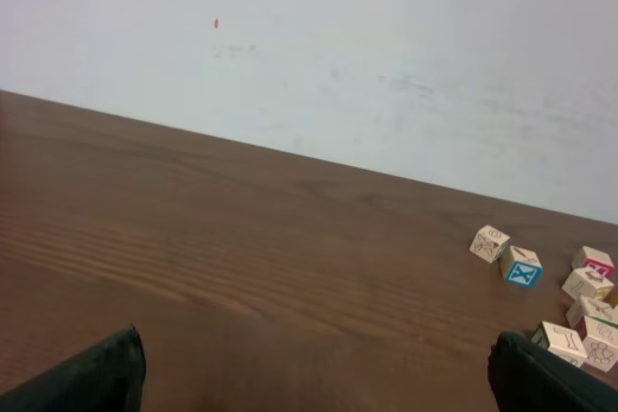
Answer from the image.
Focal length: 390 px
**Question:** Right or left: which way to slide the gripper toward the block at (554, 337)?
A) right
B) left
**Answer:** A)

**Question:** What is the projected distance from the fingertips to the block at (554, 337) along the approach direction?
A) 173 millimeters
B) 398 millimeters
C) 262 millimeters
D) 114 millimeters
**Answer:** A)

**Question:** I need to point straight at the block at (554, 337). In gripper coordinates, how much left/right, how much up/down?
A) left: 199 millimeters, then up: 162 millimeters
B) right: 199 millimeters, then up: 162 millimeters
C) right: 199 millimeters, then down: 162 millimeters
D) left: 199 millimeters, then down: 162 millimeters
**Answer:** C)

